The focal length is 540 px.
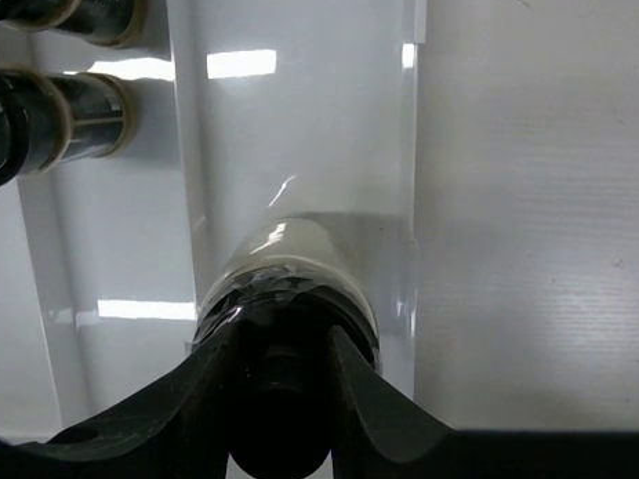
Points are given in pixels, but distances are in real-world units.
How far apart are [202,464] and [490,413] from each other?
25.5 cm

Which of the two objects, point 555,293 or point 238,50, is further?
point 555,293

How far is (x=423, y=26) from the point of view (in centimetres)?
25.2

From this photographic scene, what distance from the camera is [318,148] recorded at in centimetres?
27.1

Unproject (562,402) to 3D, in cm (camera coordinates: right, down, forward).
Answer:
(13.8, 9.2, 30.5)

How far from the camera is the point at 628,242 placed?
28.1 centimetres

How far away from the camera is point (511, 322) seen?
29.4cm

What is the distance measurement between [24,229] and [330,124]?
17.2cm

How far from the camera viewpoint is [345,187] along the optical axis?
275mm

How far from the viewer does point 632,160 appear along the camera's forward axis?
0.888 feet

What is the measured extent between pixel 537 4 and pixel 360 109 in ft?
0.303

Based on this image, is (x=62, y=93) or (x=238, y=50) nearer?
(x=62, y=93)

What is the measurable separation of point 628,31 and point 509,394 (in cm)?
19.3

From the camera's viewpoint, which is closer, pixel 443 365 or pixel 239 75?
pixel 239 75

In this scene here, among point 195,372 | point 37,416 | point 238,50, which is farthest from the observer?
point 37,416

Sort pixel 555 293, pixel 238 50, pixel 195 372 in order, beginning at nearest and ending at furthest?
pixel 195 372 < pixel 238 50 < pixel 555 293

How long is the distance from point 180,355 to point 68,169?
0.116m

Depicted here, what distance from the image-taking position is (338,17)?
0.257 metres

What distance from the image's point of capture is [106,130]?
238 millimetres

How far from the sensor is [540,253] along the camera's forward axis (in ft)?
0.931

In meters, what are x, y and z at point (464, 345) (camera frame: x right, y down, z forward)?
(0.080, 0.059, 0.298)

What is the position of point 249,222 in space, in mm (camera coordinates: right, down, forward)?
(-37, -8, 281)

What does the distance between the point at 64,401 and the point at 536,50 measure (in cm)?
31.5
